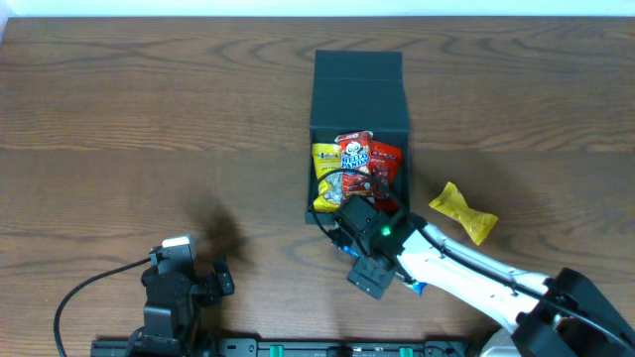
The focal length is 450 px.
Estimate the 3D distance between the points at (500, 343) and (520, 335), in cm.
23.9
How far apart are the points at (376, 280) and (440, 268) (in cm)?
24.7
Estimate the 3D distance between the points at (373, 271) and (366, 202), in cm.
15.4
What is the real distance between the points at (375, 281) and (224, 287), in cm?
25.0
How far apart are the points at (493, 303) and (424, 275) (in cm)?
10.8
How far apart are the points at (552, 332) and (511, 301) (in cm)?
4.7
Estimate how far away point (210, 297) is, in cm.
72.2
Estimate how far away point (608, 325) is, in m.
0.428
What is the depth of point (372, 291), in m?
0.783
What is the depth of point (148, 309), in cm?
56.4
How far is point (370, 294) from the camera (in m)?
0.782
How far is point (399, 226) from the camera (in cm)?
60.6
